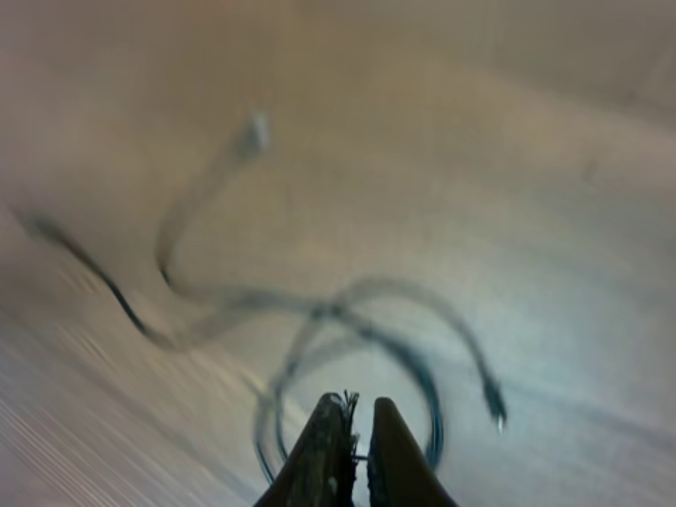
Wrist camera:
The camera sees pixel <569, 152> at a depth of 38.9 cm.
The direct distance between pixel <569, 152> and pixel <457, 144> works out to 9.9 cm.
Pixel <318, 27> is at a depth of 48.6 cm.
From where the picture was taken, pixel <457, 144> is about 41.3 cm away.
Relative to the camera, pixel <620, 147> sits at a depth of 38.1 cm.
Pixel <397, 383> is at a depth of 36.0 cm.
